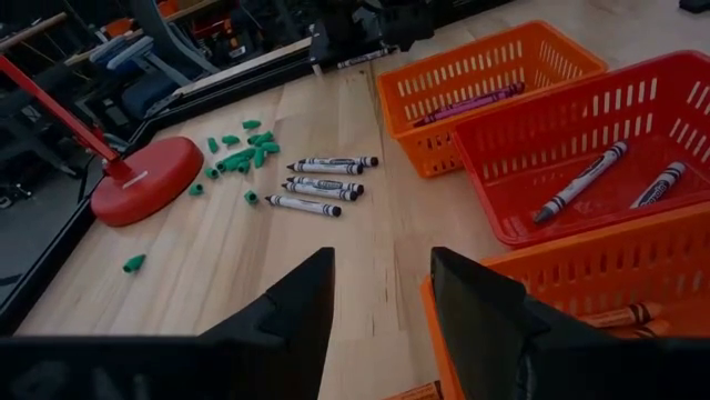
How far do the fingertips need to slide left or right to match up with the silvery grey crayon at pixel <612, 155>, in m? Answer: 0.166m to the right
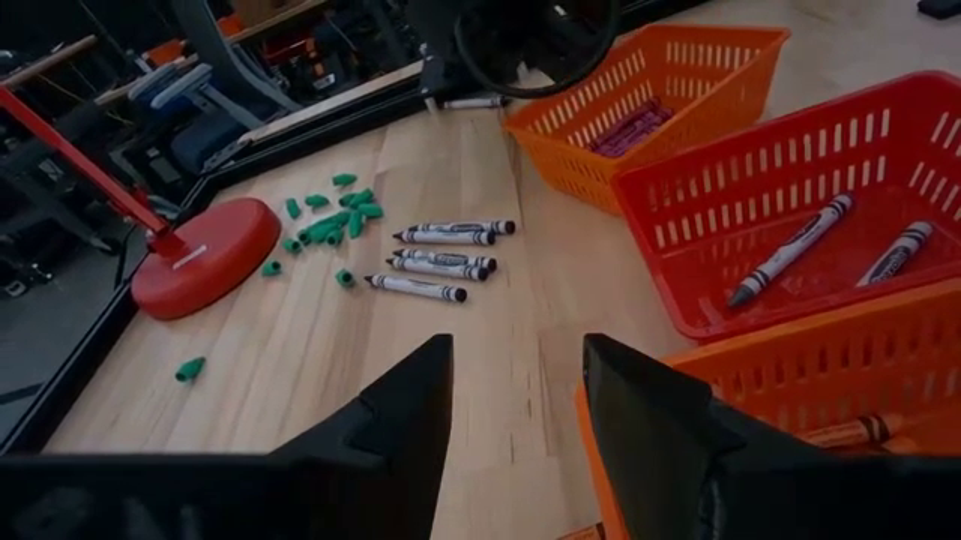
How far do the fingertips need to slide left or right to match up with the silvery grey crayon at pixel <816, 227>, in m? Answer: 0.158m to the right
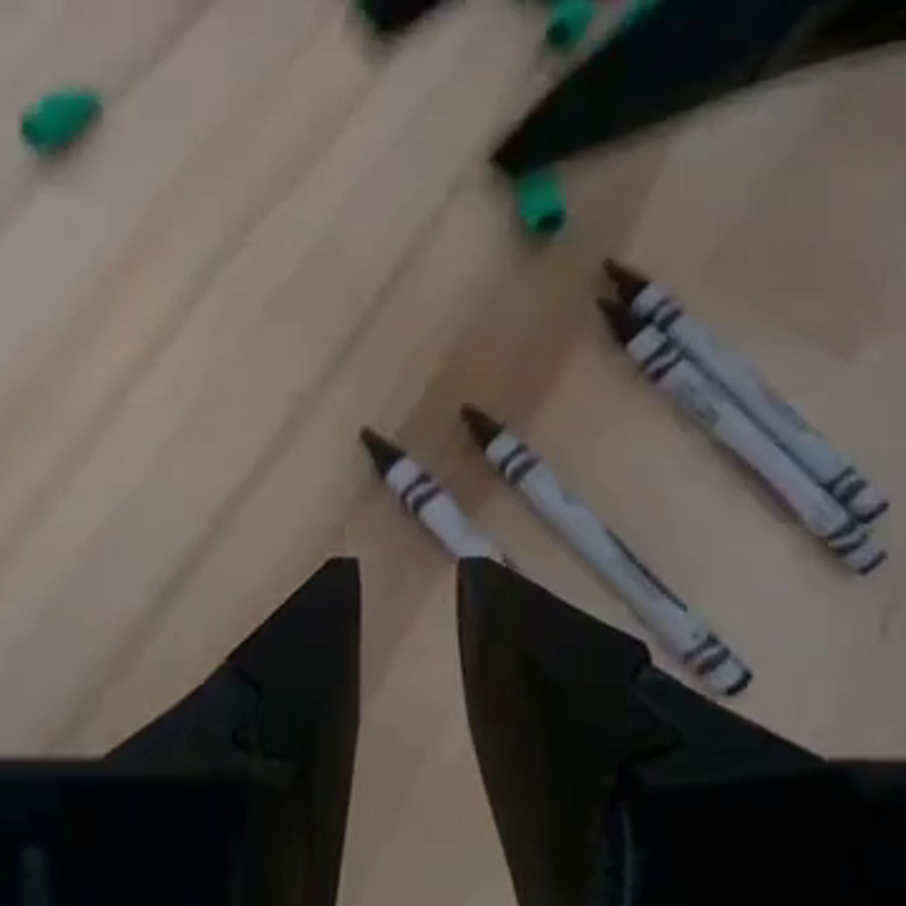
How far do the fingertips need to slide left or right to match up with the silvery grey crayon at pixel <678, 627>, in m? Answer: 0.066m to the right
